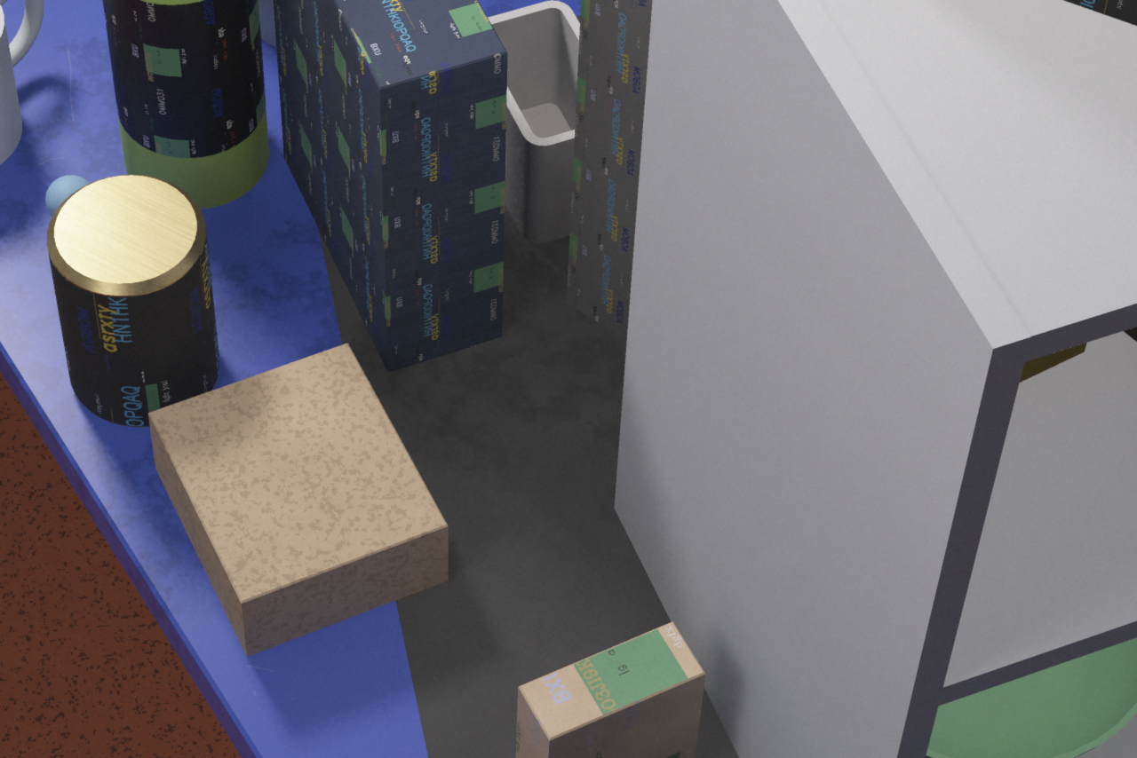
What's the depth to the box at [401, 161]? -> 1.35 meters
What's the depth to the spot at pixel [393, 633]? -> 1.38 meters
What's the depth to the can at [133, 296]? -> 1.37 meters
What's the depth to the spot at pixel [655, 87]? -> 1.18 meters
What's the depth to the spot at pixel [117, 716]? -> 2.18 meters
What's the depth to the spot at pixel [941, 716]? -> 1.34 meters
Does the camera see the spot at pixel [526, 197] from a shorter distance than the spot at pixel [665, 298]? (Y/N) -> N
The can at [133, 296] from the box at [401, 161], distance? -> 0.14 meters
